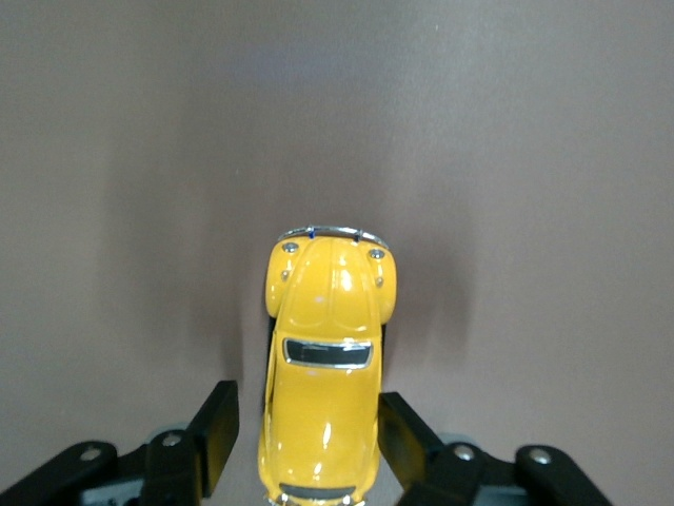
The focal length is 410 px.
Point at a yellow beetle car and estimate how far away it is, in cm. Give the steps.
Location: (331, 274)
Edges: (268, 364), (382, 369)
Span in the image = √((382 - 268)² + (369 - 364)²) = 114 px
Real span ≈ 3.9 cm
Depth = focal length · real span / span in the image = 410 · 3.9 / 114 = 14.0 cm
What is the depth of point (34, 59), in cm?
14.9
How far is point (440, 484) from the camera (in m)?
0.094
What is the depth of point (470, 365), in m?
0.155
